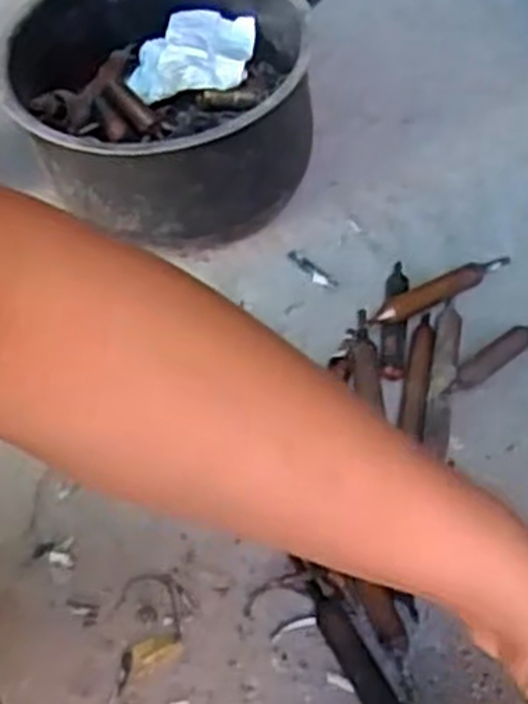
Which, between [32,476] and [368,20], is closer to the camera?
[32,476]

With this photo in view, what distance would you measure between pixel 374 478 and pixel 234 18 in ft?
1.84

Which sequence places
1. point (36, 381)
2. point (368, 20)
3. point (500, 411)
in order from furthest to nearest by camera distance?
point (368, 20), point (500, 411), point (36, 381)

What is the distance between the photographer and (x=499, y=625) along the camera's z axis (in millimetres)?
347

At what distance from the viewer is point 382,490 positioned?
32.7 centimetres

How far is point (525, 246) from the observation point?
28.91 inches

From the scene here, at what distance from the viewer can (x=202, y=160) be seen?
65.5 centimetres

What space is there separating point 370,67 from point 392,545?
2.048 feet

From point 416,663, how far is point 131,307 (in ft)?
1.26

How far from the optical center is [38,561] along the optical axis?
64.6 cm

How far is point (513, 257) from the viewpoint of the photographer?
2.403 feet

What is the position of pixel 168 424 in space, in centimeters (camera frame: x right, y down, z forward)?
(-2.8, 2.2, 30.3)

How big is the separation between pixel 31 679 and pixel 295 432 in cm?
36.4

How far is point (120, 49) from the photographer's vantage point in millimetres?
797

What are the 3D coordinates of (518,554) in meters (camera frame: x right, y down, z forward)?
(0.093, 0.073, 0.342)

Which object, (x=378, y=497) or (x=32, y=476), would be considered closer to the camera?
(x=378, y=497)

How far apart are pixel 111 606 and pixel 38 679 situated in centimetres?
5.7

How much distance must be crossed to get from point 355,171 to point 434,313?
0.17 m

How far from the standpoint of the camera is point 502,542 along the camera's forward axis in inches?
13.42

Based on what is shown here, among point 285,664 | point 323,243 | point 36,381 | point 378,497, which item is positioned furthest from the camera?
point 323,243

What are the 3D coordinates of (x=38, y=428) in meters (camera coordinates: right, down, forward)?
(-0.067, 0.022, 0.301)

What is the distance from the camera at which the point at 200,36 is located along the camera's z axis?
779mm

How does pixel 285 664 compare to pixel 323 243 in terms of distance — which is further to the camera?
pixel 323 243
